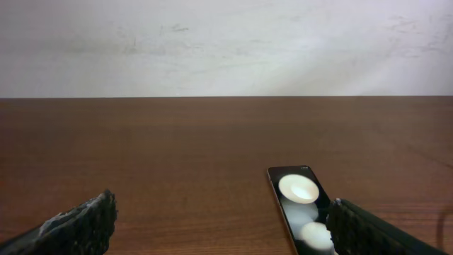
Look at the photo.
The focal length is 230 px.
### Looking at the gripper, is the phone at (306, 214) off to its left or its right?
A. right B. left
A

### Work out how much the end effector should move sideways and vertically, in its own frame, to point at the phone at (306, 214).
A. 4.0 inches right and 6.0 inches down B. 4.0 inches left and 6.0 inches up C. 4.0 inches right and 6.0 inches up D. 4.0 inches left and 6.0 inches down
A

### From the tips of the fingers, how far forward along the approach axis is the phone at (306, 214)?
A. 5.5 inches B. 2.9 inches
A

